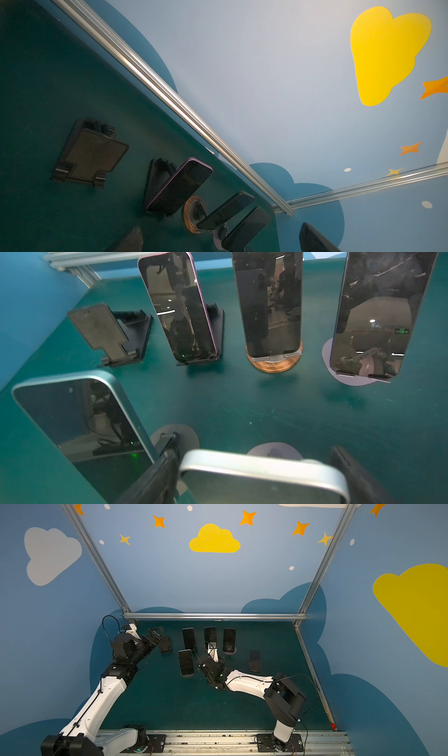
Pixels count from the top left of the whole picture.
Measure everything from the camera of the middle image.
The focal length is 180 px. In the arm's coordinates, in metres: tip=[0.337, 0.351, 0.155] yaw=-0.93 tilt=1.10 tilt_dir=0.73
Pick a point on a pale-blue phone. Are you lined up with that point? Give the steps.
Pale-blue phone: at (77, 421)
Going straight down, the gripper lands at: (248, 457)
Offset right in the image ~ -0.125 m
Offset up in the image ~ 0.026 m
Image right, in the arm's axes = (cos(yaw), sin(yaw)) = (cos(-0.93), sin(-0.93)) = (0.598, -0.802)
Image up, in the arm's axes = (-sin(yaw), cos(yaw)) = (0.802, 0.598)
Move = offset right * image right + offset up * image up = -0.125 * (0.598, -0.802) + 0.026 * (0.802, 0.598) = (-0.054, 0.116) m
Target = tip + move = (0.337, 0.351) + (-0.054, 0.116) = (0.283, 0.467) m
Length of the move = sqrt((-0.054)**2 + 0.116**2) = 0.128 m
Lined up (within 0.02 m)? 0.128 >= 0.02, so no
